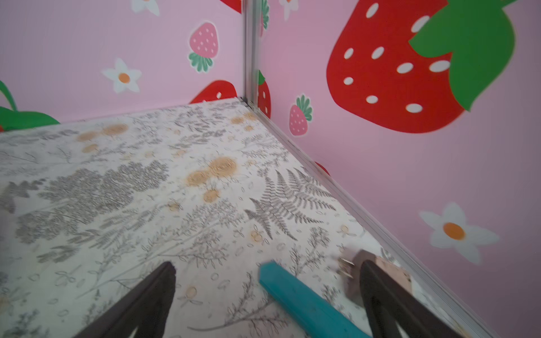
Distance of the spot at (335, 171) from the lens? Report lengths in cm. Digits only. 33.3
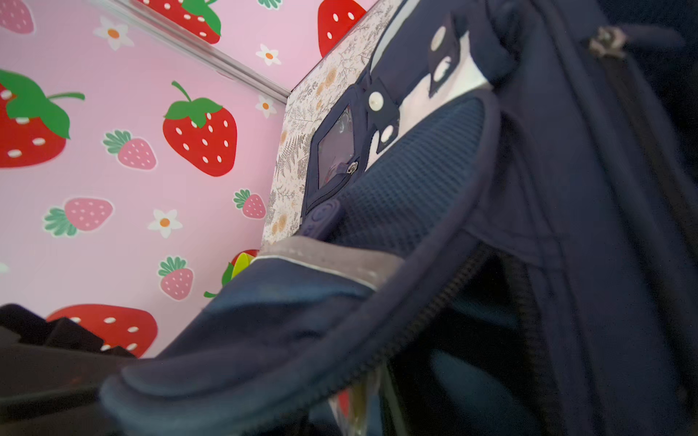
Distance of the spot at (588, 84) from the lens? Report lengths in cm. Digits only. 7.7
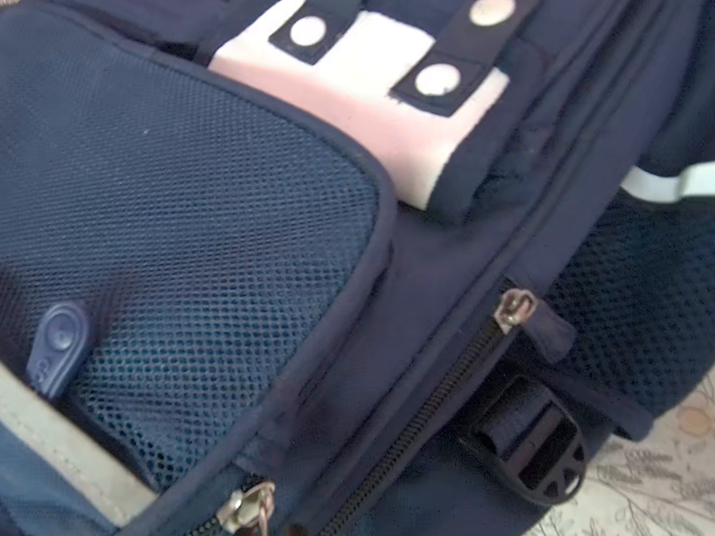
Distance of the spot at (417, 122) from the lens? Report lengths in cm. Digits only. 13.4
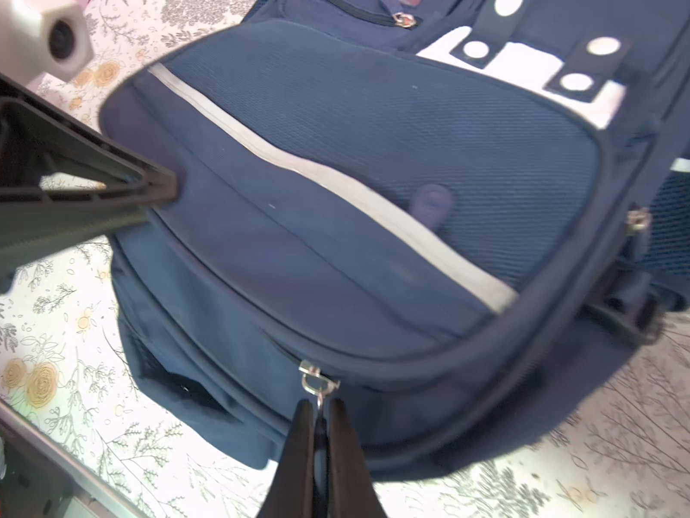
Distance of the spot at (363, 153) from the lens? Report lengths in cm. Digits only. 13.0
